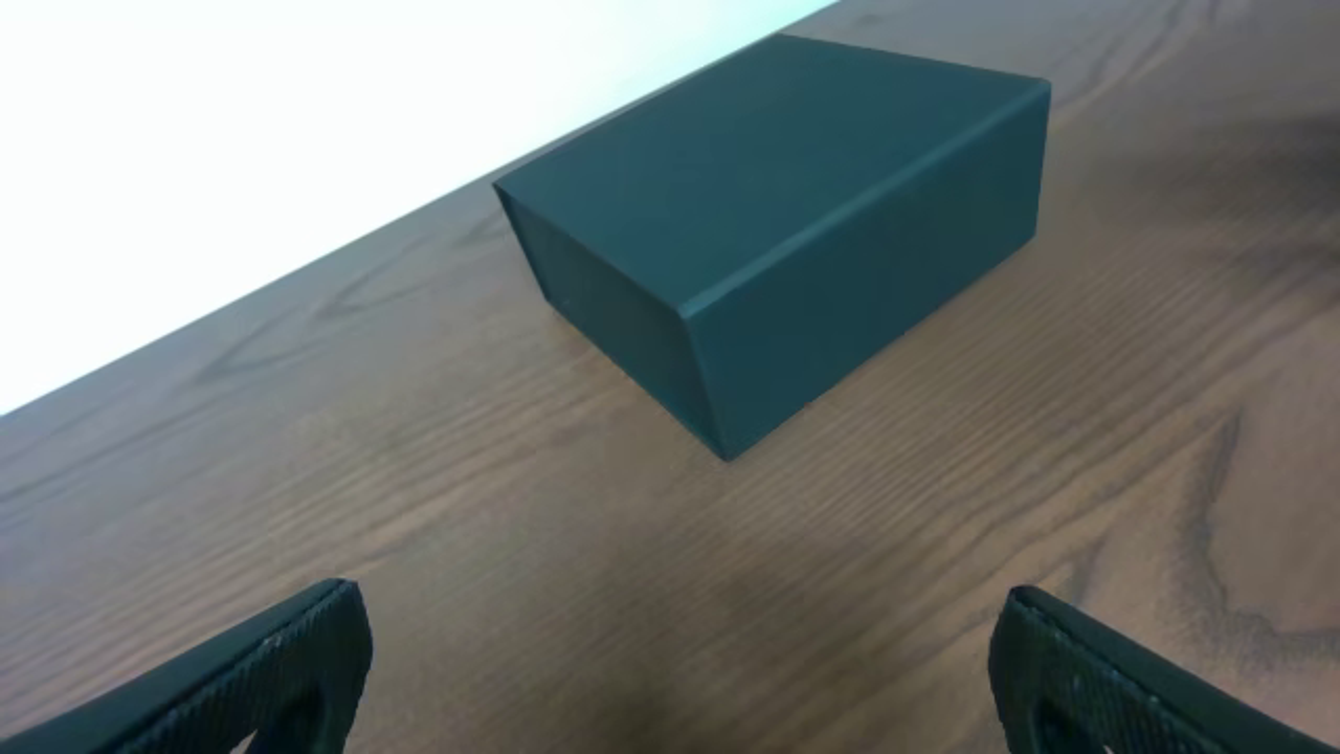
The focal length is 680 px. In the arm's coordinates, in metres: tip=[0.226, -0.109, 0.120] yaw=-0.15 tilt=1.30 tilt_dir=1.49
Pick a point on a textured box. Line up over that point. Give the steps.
Textured box: at (765, 218)
Going straight down, the gripper lands: below the picture
Offset right in the picture ≈ 0.024 m
Offset up in the picture ≈ 0.189 m
Picture right, in the arm's axes = (cos(yaw), sin(yaw)) = (cos(-0.15), sin(-0.15)) = (0.989, -0.149)
Picture up, in the arm's axes = (-sin(yaw), cos(yaw)) = (0.149, 0.989)
Move = offset right · picture right + offset up · picture up = 0.024 · (0.989, -0.149) + 0.189 · (0.149, 0.989) = (0.052, 0.183) m
Target = tip + move = (0.226, -0.109) + (0.052, 0.183) = (0.278, 0.074) m
Distance to move = √(0.052² + 0.183²) = 0.190 m
Lined up before moving (within 0.02 m)? 0.190 ≥ 0.02, so no
